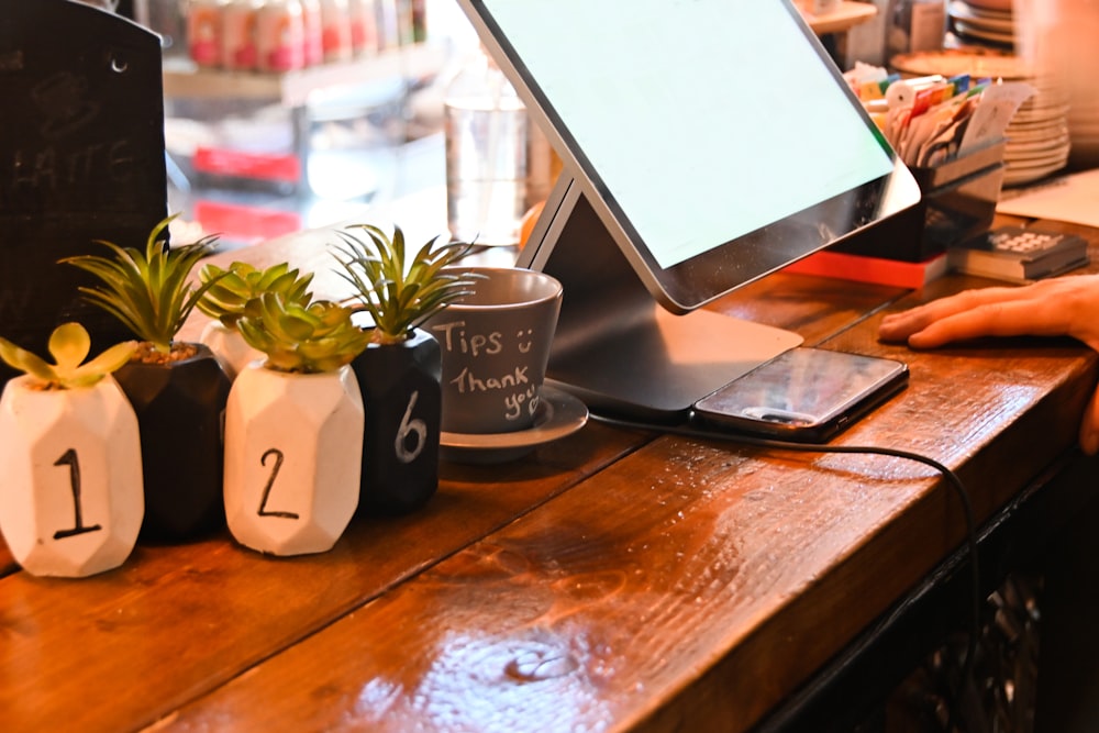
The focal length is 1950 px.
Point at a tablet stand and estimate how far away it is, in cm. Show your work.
Location: (631, 323)
Edge pixels: (530, 240), (714, 389)
Apparent span = √((714 - 530)² + (389 - 240)²) = 237 px
Real span ≈ 14.5 cm
Distance from the camera = focal length × real span / apparent span = 1950 × 14.5 / 237 = 119.3 cm
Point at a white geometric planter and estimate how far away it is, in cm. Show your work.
Location: (292, 459)
Edge pixels: (284, 554), (299, 374)
Apparent span = √((299 - 284)² + (554 - 374)²) = 181 px
Real span ≈ 8.6 cm
Distance from the camera = focal length × real span / apparent span = 1950 × 8.6 / 181 = 92.7 cm
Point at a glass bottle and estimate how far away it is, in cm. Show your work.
Location: (485, 154)
Edge pixels: (483, 48), (489, 244)
Apparent span = √((489 - 483)² + (244 - 48)²) = 196 px
Real span ≈ 16.3 cm
Distance from the camera = focal length × real span / apparent span = 1950 × 16.3 / 196 = 162.2 cm
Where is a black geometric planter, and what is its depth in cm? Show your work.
Location: (179, 443)
Edge pixels: (177, 362), (184, 540)
Apparent span = √((184 - 177)² + (540 - 362)²) = 178 px
Real span ≈ 8.6 cm
Distance from the camera = focal length × real span / apparent span = 1950 × 8.6 / 178 = 94.2 cm
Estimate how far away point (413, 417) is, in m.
0.972
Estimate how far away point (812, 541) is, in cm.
97.4
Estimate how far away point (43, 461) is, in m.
0.892
